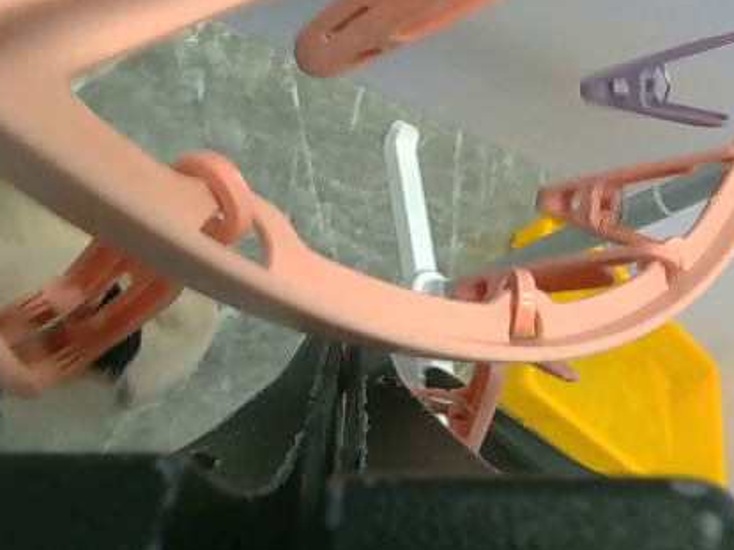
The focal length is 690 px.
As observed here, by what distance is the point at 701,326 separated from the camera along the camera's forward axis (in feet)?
3.075

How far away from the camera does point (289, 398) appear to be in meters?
0.099

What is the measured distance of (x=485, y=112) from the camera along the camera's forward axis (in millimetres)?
778

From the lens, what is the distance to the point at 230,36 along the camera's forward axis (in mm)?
607

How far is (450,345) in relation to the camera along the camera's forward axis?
0.114 meters

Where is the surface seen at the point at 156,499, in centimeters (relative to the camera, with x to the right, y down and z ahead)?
(-1.1, 1.1, 3.6)

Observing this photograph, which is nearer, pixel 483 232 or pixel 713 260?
pixel 713 260

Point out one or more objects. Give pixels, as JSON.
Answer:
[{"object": "purple clip", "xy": [648, 89]}]

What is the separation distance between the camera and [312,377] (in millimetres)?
107

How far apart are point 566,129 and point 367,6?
2.326 ft

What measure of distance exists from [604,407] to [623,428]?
0.043 meters

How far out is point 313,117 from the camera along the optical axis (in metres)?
0.645

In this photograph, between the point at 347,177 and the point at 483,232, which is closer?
the point at 347,177

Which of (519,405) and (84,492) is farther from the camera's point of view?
(519,405)

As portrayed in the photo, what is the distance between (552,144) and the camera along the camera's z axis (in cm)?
85.6

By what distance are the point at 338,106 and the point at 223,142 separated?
0.499 feet

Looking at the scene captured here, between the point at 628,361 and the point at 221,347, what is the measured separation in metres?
0.584

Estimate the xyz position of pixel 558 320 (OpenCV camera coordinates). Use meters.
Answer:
(0.037, 0.009, 0.133)
